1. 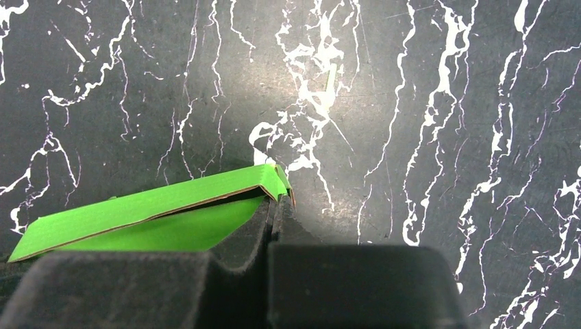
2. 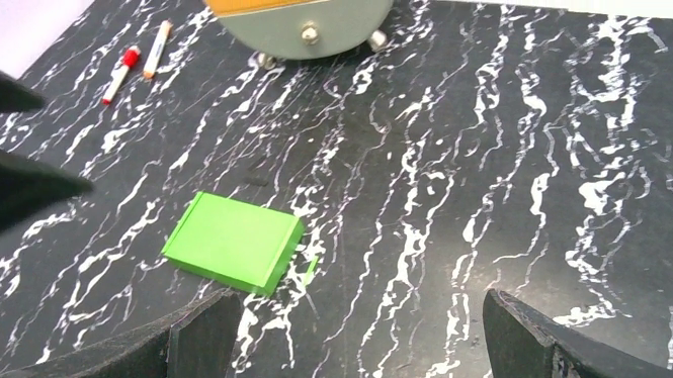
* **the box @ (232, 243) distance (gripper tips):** 33 cm.
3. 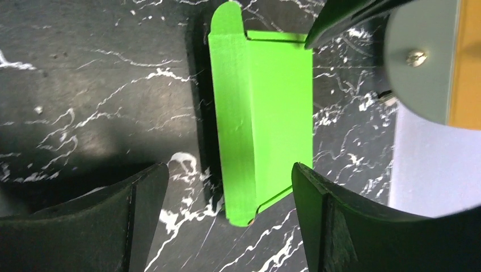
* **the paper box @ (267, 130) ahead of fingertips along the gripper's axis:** 3 cm.
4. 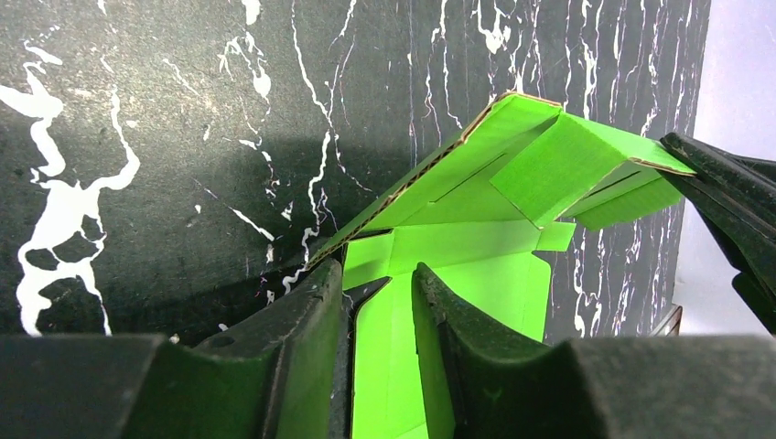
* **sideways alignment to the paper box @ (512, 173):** 4 cm to the right.
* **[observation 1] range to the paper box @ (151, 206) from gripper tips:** 6 cm.
